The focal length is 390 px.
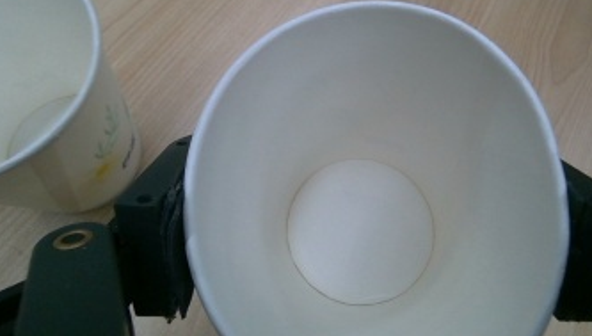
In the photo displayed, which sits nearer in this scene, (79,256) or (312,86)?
(79,256)

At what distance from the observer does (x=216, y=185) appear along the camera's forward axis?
82 mm

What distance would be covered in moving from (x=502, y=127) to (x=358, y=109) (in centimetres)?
3.7

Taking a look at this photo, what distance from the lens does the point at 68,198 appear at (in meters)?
0.14

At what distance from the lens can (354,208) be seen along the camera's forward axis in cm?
12.9

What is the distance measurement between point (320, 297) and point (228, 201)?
4.6cm

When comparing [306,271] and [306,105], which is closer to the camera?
[306,105]

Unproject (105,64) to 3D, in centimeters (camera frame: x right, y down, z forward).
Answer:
(-5.3, -2.9, 10.8)

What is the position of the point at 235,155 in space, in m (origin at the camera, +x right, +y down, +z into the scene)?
(-0.013, -0.003, 0.087)

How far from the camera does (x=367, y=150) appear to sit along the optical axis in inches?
5.00

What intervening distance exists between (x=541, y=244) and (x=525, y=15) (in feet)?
0.68

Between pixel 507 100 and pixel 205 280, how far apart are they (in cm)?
6.9

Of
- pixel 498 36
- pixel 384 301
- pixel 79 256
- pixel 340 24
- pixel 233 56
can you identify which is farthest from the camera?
pixel 498 36

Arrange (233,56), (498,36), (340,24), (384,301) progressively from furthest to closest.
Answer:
(498,36)
(233,56)
(384,301)
(340,24)

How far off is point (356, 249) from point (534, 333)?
62 millimetres

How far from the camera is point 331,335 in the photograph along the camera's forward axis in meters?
0.09

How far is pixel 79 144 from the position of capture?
0.355 feet

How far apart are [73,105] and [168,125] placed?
0.09 metres

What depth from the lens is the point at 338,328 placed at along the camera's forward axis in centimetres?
9.4

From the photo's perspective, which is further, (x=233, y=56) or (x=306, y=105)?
(x=233, y=56)

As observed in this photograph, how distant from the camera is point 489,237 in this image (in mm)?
86

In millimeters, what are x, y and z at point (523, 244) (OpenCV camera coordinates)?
(46, 15, 76)

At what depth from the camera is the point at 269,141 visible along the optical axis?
0.318 ft
